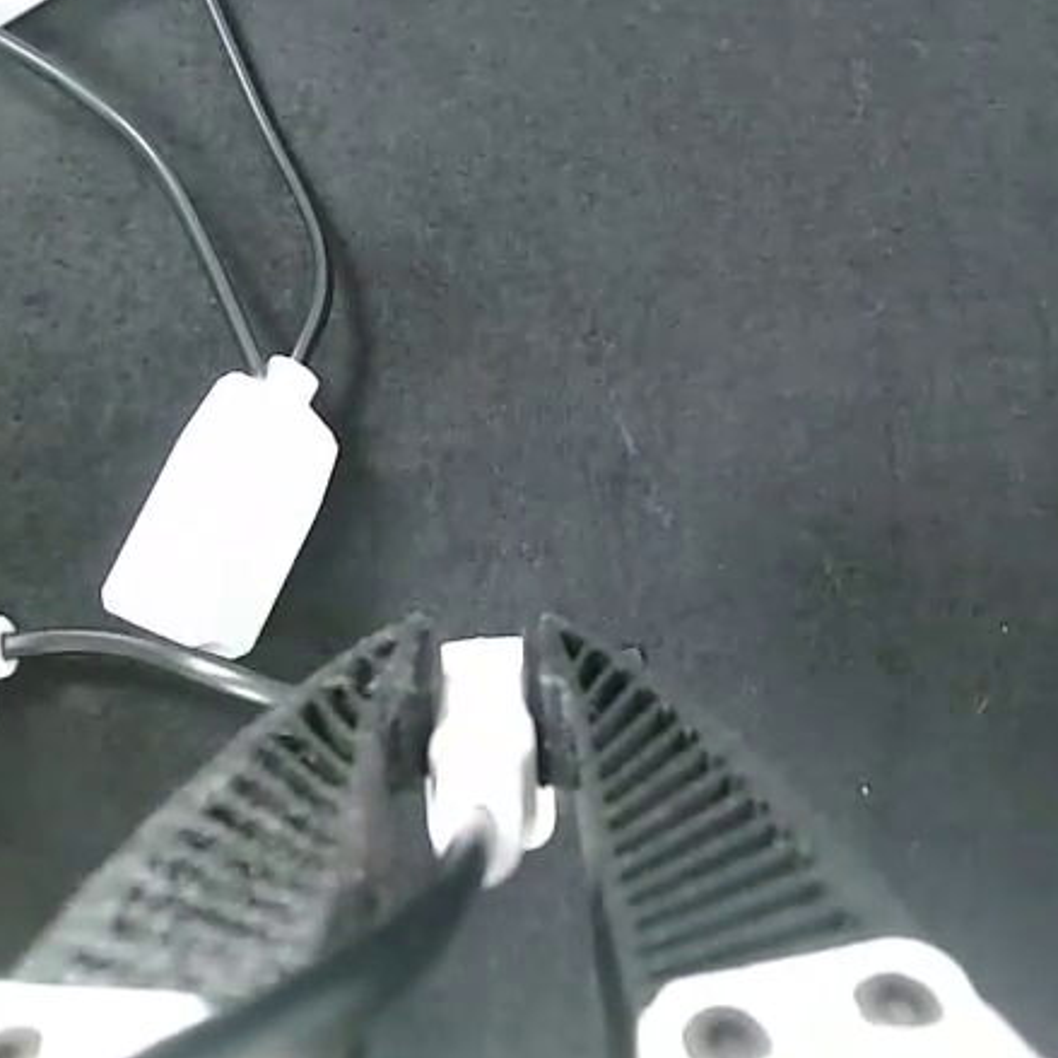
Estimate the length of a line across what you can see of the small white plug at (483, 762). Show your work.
Actual size ≈ 1.2 cm
Opposite edges: (427, 767), (535, 758)
Size in the image = √((535 − 427)² + (767 − 758)²) = 108 px
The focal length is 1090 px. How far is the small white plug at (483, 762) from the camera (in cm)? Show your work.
Distance = focal length × actual size ÷ size in the image = 1090 × 1.2 ÷ 108 = 12.1 cm
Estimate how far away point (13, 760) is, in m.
0.213
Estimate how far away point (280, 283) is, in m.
0.232
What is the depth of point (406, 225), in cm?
23.4
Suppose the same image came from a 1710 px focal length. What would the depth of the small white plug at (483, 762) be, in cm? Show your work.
Distance = focal length × actual size ÷ size in the image = 1710 × 1.2 ÷ 108 = 19.0 cm
